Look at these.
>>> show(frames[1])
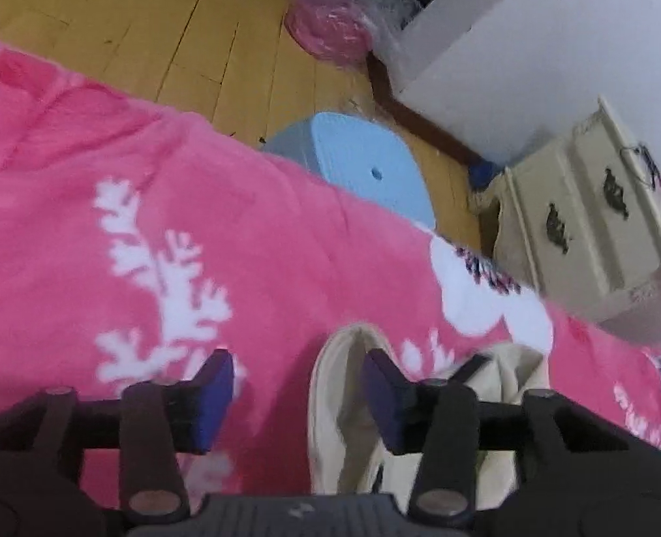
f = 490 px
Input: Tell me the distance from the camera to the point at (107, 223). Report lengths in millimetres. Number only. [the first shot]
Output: 225
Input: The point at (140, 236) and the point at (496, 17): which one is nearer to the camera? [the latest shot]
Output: point at (140, 236)
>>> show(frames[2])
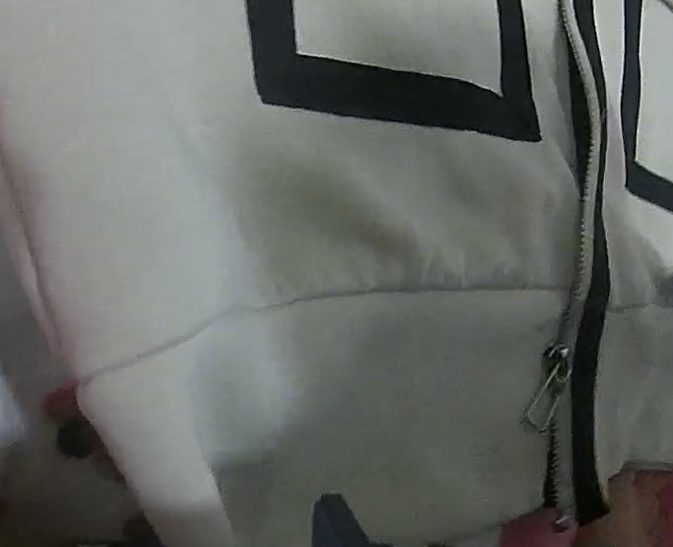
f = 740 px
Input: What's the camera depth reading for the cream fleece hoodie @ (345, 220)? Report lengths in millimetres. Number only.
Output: 200
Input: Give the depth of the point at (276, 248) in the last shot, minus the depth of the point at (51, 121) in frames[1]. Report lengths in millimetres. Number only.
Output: -41
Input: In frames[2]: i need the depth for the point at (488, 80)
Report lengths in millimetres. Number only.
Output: 240
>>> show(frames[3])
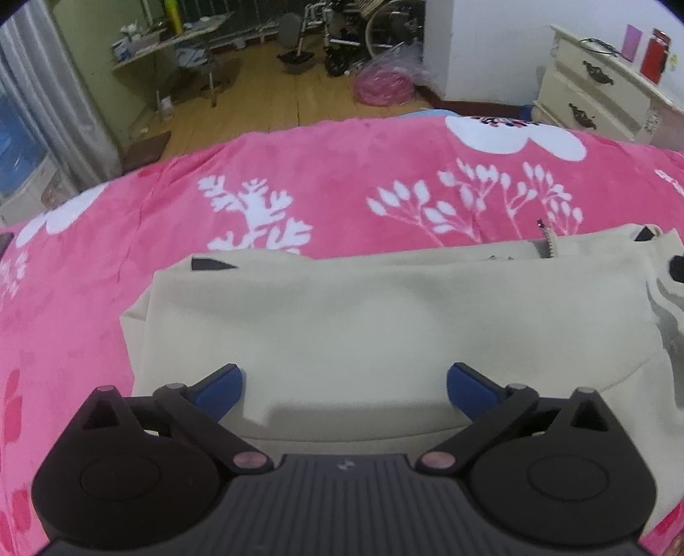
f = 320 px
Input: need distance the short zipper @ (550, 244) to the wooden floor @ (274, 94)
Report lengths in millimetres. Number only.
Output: 1668
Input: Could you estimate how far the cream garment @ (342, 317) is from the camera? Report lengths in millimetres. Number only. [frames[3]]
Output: 156
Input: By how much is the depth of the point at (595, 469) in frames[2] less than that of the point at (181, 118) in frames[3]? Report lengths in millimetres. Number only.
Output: 1116
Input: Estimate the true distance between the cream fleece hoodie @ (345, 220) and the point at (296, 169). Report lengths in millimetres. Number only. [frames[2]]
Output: 21
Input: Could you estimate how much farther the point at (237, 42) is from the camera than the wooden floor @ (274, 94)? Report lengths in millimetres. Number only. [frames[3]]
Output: 600
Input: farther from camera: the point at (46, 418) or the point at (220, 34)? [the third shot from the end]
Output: point at (220, 34)
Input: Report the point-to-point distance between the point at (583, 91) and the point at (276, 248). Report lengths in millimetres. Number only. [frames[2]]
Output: 162
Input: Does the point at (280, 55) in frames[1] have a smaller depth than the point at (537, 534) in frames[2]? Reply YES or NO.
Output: NO
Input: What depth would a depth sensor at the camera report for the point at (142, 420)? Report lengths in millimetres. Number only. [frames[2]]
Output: 124
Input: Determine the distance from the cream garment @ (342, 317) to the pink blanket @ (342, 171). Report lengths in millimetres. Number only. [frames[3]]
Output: 156
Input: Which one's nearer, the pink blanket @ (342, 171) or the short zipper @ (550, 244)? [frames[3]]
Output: short zipper
